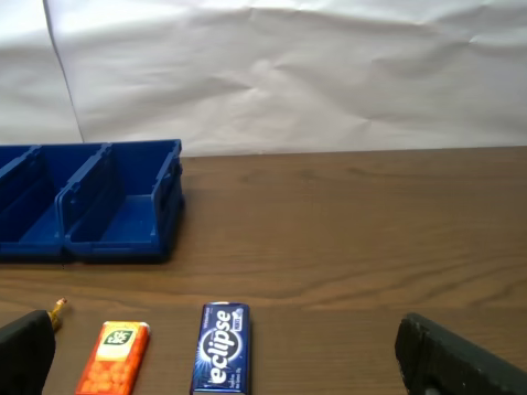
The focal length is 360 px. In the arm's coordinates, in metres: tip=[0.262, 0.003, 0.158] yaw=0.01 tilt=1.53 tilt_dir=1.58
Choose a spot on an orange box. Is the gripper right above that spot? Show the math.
Orange box: pixel (111, 370)
Going straight down, the gripper lands: below the picture
Gap right in the picture ≈ -0.095 m
Gap up in the picture ≈ 0.089 m
Picture right, in the arm's axes = (cos(yaw), sin(yaw)) = (cos(0.01), sin(0.01)) = (1.000, 0.010)
Picture up, in the arm's axes = (-sin(yaw), cos(yaw)) = (-0.010, 1.000)
Move = gap right × picture right + gap up × picture up = -0.095 × (1.000, 0.010) + 0.089 × (-0.010, 1.000) = (-0.096, 0.088) m
New position = tip + move = (0.262, 0.003) + (-0.096, 0.088) = (0.166, 0.091) m
Distance to move = √((-0.096)² + 0.088²) = 0.130 m
Lined up (within 0.02 m)? 0.130 ≥ 0.02, so no
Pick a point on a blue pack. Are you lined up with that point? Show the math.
Blue pack: pixel (222, 367)
Going straight down, the gripper lands: below the picture
Gap right in the picture ≈ -0.015 m
Gap up in the picture ≈ 0.084 m
Picture right, in the arm's axes = (cos(yaw), sin(yaw)) = (cos(0.01), sin(0.01)) = (1.000, 0.010)
Picture up, in the arm's axes = (-sin(yaw), cos(yaw)) = (-0.010, 1.000)
Move = gap right × picture right + gap up × picture up = -0.015 × (1.000, 0.010) + 0.084 × (-0.010, 1.000) = (-0.016, 0.084) m
New position = tip + move = (0.262, 0.003) + (-0.016, 0.084) = (0.246, 0.087) m
Distance to move = √((-0.016)² + 0.084²) = 0.086 m
Lined up (within 0.02 m)? 0.086 ≥ 0.02, so no
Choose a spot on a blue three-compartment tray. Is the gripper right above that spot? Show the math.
Blue three-compartment tray: pixel (40, 200)
Going straight down, the gripper lands: below the picture
Gap right in the picture ≈ -0.263 m
Gap up in the picture ≈ 0.334 m
Picture right, in the arm's axes = (cos(yaw), sin(yaw)) = (cos(0.01), sin(0.01)) = (1.000, 0.010)
Picture up, in the arm's axes = (-sin(yaw), cos(yaw)) = (-0.010, 1.000)
Move = gap right × picture right + gap up × picture up = -0.263 × (1.000, 0.010) + 0.334 × (-0.010, 1.000) = (-0.266, 0.331) m
New position = tip + move = (0.262, 0.003) + (-0.266, 0.331) = (-0.004, 0.334) m
Distance to move = √((-0.266)² + 0.331²) = 0.425 m
Lined up (within 0.02 m)? 0.425 ≥ 0.02, so no
